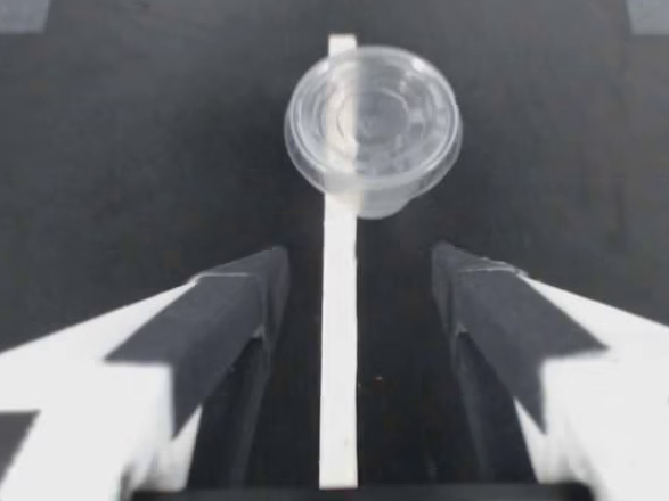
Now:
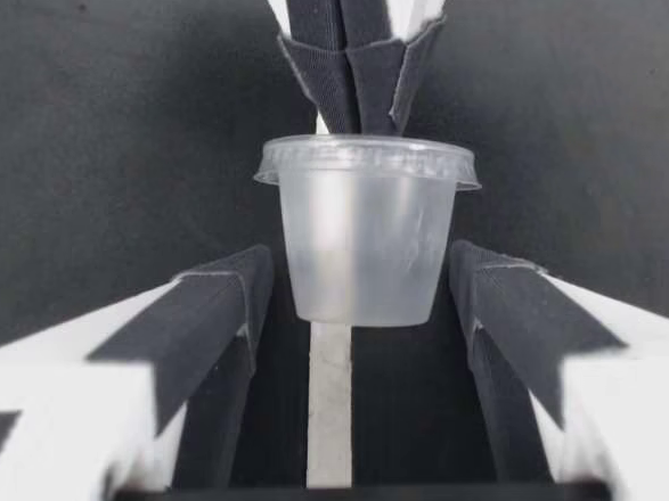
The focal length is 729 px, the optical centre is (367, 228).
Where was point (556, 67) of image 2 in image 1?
[515, 47]
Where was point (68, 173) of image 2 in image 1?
[137, 123]
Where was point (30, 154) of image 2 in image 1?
[106, 110]
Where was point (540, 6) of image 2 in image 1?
[502, 3]
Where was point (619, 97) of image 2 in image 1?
[564, 68]
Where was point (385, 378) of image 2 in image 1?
[383, 269]
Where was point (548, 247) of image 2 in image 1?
[509, 176]
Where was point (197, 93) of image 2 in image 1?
[236, 66]
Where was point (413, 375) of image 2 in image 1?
[404, 267]
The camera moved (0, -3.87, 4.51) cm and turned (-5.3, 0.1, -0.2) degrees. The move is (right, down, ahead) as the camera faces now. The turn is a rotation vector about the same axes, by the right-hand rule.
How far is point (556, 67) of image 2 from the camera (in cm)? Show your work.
Match in image 1: (515, 47)
Lens distortion: small
Corrected for the turn = (515, 47) rotated by (5.3, -0.1, 0.2) degrees = (519, -26)
Shift in y = -26 − 67 = -93 px
Pixels from centre = -26 − 228 = -254 px
Depth = (focal length × move down − pixels from centre × move ahead) ÷ shift = (729 × (-3.87) − (-254) × 4.51) ÷ (-93) = (-2821.23 − (-1145.54)) ÷ (-93) = -1675.69 ÷ (-93) = 18.0 cm
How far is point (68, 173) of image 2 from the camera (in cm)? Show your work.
Match in image 1: (137, 123)
Lens distortion: small
Corrected for the turn = (137, 123) rotated by (5.3, -0.1, 0.2) degrees = (132, 52)
Shift in y = 52 − 173 = -121 px
Pixels from centre = 52 − 228 = -176 px
Depth = (focal length × move down − pixels from centre × move ahead) ÷ shift = (729 × (-3.87) − (-176) × 4.51) ÷ (-121) = (-2821.23 − (-793.76)) ÷ (-121) = -2027.47 ÷ (-121) = 16.8 cm
